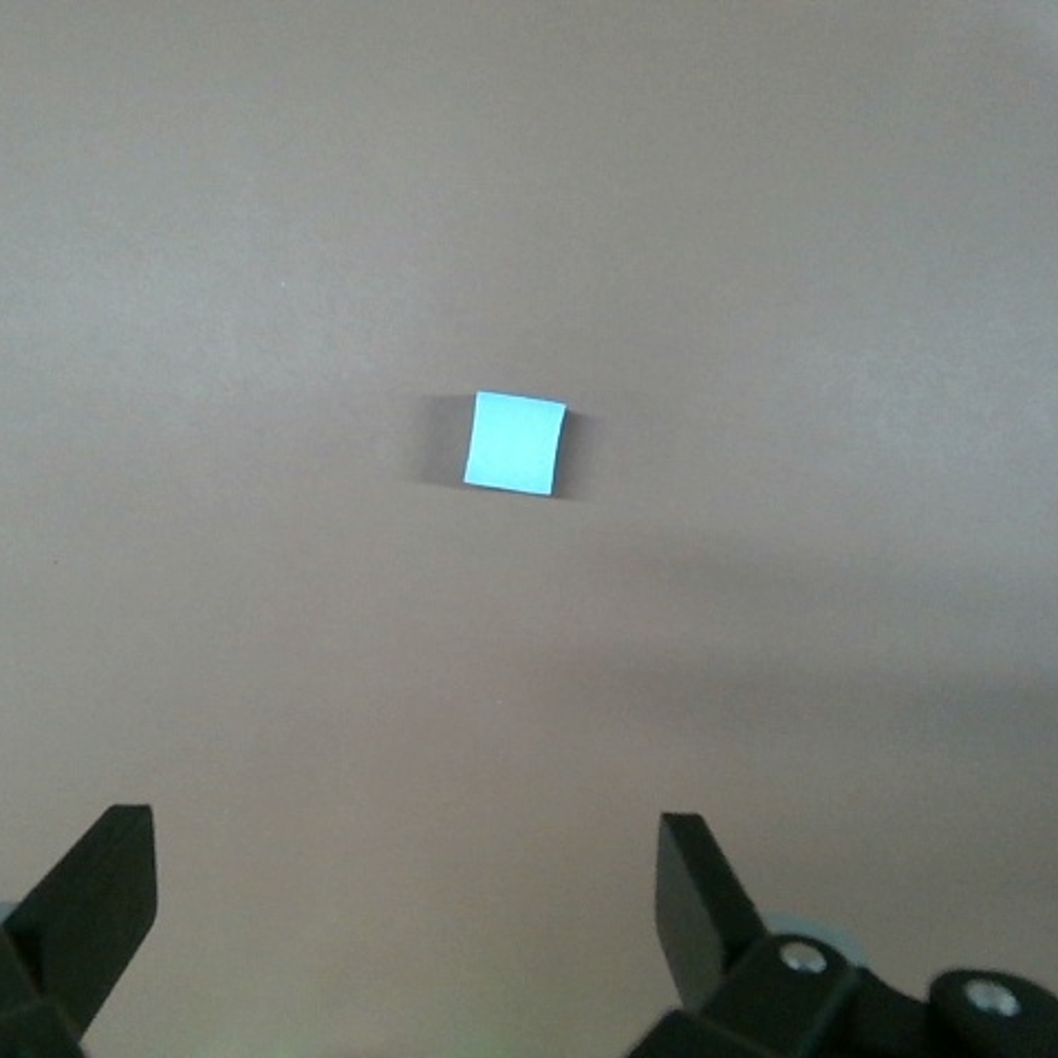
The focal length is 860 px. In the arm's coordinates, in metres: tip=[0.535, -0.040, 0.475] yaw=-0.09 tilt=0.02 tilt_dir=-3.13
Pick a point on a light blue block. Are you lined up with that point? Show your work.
Light blue block: at (514, 439)
Spot straight below the gripper: (463, 563)
Gap right in the picture ~ 0.036 m
Gap up in the picture ~ 0.091 m
Picture right, in the arm's axes = (cos(yaw), sin(yaw)) = (cos(-0.09), sin(-0.09)) = (0.996, -0.090)
Picture up, in the arm's axes = (-sin(yaw), cos(yaw)) = (0.090, 0.996)
Move = gap right * picture right + gap up * picture up = 0.036 * (0.996, -0.090) + 0.091 * (0.090, 0.996) = (0.044, 0.087) m
Target = tip + move = (0.535, -0.040) + (0.044, 0.087) = (0.579, 0.047) m
Distance to move = sqrt(0.044**2 + 0.087**2) = 0.097 m
Lined up (within 0.02 m)? 0.097 >= 0.02, so no
